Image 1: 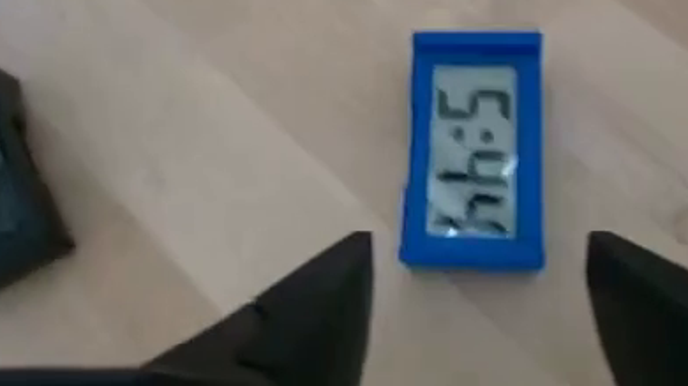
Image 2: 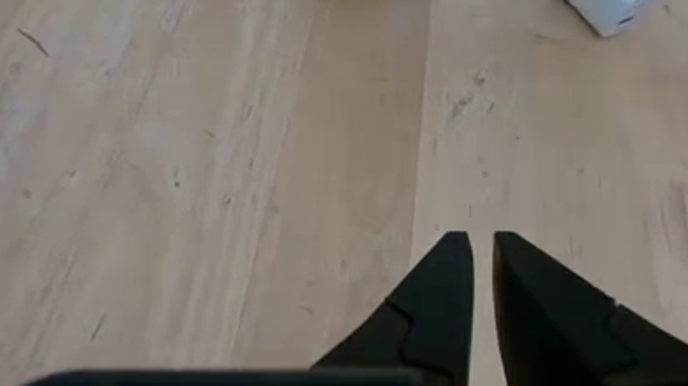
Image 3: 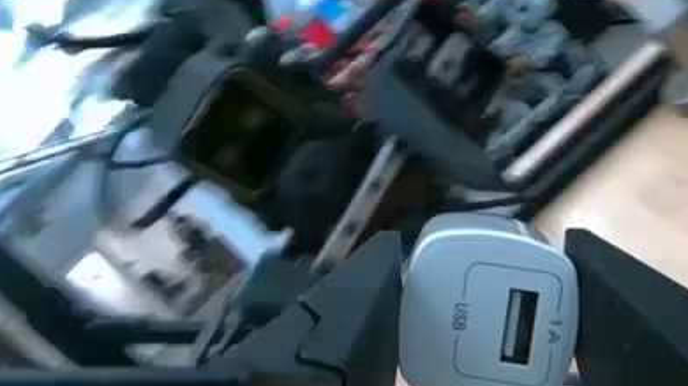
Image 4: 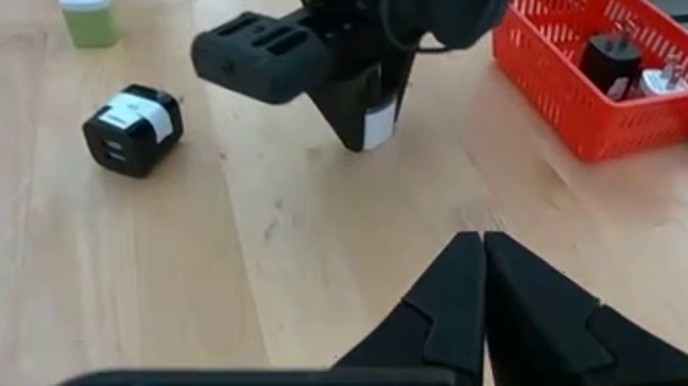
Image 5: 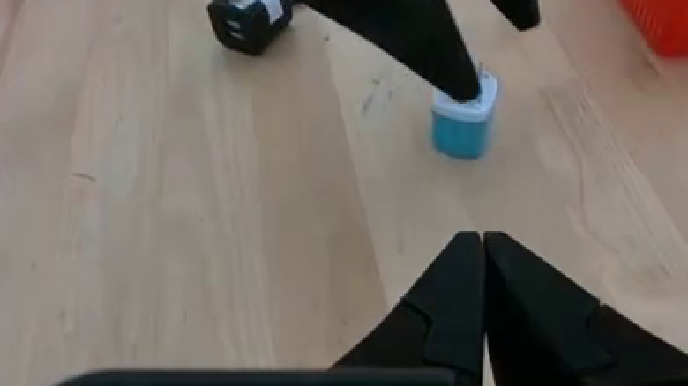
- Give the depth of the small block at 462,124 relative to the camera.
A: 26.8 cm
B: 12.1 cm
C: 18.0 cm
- A
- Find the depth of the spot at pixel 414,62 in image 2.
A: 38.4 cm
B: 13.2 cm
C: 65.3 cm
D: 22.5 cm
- D
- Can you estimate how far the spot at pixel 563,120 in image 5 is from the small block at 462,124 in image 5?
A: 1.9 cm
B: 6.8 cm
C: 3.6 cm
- B
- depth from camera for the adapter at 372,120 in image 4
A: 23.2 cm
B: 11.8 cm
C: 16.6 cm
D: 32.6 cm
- D
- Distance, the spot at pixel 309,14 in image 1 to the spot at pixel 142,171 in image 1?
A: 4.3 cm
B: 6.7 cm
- B
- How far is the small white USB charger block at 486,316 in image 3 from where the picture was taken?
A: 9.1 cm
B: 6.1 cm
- A
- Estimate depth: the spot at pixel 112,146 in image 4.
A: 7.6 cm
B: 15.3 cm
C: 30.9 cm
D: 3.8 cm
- C
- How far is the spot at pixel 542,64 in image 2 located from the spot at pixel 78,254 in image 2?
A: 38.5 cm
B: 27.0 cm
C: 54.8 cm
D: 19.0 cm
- D
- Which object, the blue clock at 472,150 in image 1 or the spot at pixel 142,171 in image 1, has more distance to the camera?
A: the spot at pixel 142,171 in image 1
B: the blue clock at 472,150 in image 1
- A
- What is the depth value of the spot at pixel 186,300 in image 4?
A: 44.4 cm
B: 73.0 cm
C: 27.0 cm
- C
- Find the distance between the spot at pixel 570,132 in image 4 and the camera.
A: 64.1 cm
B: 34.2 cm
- B
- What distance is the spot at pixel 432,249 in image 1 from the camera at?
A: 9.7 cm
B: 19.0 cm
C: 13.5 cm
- C
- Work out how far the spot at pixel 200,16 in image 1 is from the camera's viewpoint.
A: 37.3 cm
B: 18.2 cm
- B
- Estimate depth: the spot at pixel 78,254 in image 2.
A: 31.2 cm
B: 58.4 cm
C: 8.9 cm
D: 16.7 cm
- D
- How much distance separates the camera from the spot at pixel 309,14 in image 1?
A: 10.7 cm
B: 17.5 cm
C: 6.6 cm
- B
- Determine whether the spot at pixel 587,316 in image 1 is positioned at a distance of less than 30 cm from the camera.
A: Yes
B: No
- A
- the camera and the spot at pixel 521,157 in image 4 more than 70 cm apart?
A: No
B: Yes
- A
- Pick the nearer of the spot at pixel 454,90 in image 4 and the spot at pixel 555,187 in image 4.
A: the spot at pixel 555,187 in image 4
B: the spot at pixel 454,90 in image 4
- A
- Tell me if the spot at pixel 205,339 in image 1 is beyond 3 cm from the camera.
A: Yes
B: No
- A
